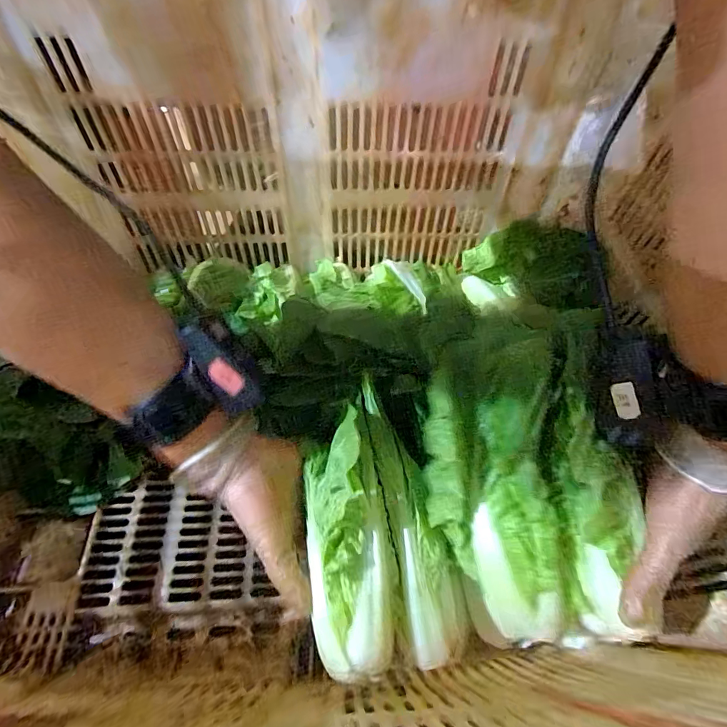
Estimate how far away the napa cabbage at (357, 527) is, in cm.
29.1
